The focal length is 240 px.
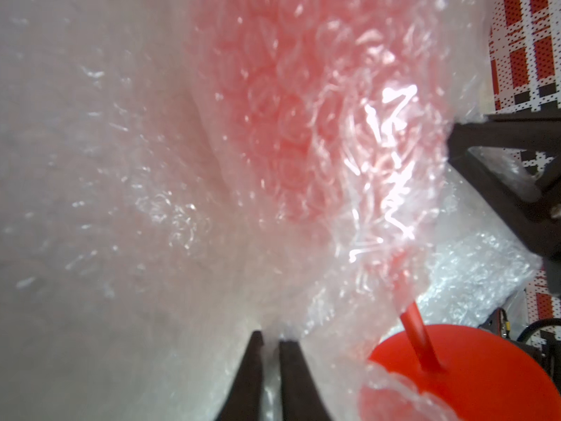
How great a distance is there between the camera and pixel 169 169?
0.11 meters

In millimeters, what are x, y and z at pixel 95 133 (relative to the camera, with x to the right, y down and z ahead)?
(-77, -30, 94)

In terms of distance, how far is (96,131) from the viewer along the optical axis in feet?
0.31

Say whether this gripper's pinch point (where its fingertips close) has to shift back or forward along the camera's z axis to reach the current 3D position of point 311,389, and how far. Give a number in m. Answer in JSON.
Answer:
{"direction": "back", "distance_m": 0.030}

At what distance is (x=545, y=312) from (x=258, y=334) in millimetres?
744

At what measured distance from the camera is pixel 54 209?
88 mm

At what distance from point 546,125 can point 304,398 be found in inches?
5.90

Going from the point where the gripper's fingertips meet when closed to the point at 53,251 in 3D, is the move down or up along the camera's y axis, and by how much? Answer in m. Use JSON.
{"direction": "up", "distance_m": 0.035}

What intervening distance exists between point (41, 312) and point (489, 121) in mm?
213

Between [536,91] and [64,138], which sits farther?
[536,91]

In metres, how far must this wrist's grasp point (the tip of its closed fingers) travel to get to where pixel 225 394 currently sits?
0.08

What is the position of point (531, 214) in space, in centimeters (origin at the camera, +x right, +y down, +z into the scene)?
(13.4, 0.2, 13.2)

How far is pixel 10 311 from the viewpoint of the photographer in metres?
0.08

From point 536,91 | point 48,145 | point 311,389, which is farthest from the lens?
point 536,91

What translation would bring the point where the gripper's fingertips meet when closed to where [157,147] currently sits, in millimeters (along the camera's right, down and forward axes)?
(-51, -76, 8)

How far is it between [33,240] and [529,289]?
0.81 metres

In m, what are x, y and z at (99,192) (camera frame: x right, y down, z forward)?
(-0.076, -0.007, 0.095)

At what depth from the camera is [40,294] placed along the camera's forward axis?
88mm

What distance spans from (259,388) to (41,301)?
9.1 cm

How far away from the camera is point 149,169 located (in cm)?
10.4

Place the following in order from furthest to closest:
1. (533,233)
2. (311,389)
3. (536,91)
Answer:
(536,91) > (533,233) > (311,389)

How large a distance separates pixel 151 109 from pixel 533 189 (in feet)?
0.66

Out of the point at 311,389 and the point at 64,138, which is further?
the point at 64,138

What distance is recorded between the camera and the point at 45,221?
3.43 inches

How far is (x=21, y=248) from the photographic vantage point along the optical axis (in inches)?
3.30

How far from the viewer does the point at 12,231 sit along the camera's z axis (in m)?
0.08

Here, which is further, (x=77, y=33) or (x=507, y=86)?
(x=507, y=86)
